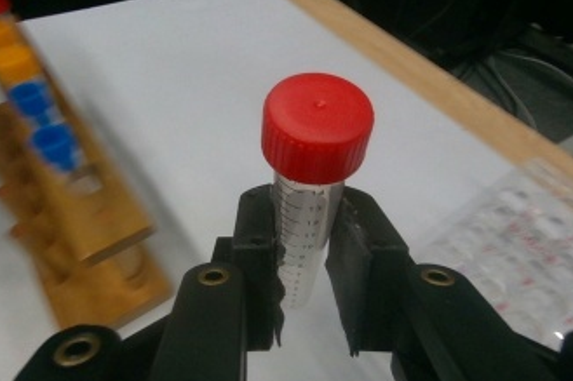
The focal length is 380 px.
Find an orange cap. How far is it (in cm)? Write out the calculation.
Location: (13, 61)
Opposite edges: (6, 47), (22, 80)
Apparent span = sqrt((22 - 6)**2 + (80 - 47)**2) = 37 px
Real span ~ 2.0 cm
Distance = focal length * real span / apparent span = 380 * 2.0 / 37 = 20.5 cm
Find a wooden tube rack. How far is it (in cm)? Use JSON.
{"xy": [80, 232], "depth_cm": 18.1}
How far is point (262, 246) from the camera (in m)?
0.08
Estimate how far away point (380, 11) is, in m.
1.42
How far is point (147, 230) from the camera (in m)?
0.19
